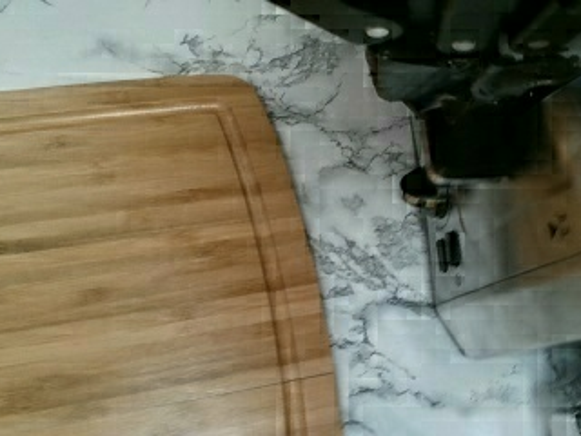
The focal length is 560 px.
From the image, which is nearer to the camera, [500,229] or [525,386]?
[500,229]

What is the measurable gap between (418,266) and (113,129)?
17.8 centimetres

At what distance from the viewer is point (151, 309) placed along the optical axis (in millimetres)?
276

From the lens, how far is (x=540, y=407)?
11.36 inches

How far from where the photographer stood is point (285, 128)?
0.324 metres

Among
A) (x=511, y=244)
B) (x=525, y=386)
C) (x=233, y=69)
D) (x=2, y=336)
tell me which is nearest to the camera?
(x=511, y=244)

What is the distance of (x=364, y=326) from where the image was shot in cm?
29.6

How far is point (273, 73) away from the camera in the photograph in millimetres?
333

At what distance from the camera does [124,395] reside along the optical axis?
26.5 cm

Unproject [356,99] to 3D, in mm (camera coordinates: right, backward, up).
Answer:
(39, -331, 71)

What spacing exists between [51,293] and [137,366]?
2.10 inches

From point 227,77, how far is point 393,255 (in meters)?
0.135

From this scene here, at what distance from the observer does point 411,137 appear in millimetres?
326

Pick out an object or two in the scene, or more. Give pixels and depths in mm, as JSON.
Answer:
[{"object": "small knob", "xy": [418, 186], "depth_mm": 253}, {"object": "toaster", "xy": [578, 237], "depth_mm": 157}]

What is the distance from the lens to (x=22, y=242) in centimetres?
28.1

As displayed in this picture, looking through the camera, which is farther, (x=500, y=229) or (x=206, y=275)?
(x=206, y=275)

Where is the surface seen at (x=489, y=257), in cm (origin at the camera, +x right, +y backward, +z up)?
(7.7, -21.2, -1.5)

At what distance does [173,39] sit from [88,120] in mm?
75
